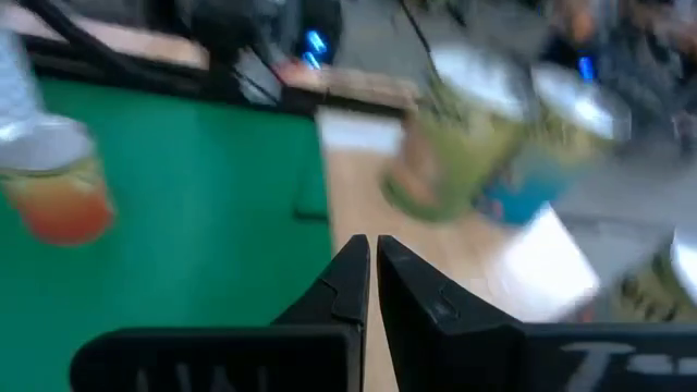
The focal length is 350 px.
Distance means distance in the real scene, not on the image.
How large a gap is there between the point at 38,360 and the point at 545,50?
3.641 meters

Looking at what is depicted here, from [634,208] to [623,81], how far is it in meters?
1.222

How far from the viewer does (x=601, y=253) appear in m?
1.857

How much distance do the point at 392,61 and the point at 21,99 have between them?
2750 millimetres

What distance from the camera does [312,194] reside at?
44.8 centimetres

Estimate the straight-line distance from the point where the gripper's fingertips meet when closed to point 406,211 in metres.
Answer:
0.148

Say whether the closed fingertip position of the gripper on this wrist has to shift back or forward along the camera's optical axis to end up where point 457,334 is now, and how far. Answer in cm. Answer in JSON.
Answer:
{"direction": "back", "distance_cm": 5.6}

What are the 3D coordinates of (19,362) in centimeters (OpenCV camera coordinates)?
(-24.1, 12.3, 25.9)

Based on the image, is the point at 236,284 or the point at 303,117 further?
the point at 303,117

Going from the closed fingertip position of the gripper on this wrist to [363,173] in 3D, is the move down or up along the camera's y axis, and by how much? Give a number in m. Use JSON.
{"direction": "up", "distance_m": 0.034}

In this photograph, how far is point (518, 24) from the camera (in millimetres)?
4263

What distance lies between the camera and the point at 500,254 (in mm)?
256

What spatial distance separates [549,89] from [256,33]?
38.3cm

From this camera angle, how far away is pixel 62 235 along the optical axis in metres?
0.314

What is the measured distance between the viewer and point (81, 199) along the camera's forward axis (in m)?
0.300

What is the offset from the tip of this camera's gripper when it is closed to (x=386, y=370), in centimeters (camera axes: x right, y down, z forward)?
(0.9, 7.1, 7.0)

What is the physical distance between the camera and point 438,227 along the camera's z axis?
0.259 meters

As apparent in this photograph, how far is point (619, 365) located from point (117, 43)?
69.1 centimetres

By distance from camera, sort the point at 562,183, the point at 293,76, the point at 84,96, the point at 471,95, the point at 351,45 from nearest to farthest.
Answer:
1. the point at 471,95
2. the point at 562,183
3. the point at 84,96
4. the point at 293,76
5. the point at 351,45

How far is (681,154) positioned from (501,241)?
3595 mm

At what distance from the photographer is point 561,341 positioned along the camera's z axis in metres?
0.034

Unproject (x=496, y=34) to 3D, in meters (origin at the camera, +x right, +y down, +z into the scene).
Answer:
(1.597, -1.721, 3.800)

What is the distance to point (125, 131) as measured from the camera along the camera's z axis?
1.456ft

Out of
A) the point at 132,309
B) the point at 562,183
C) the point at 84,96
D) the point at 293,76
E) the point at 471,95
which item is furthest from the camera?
the point at 293,76

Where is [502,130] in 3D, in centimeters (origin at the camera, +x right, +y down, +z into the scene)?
(9.0, -3.7, 20.7)

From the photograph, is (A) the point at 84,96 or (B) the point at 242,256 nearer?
(B) the point at 242,256

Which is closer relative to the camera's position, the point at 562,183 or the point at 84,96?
the point at 562,183
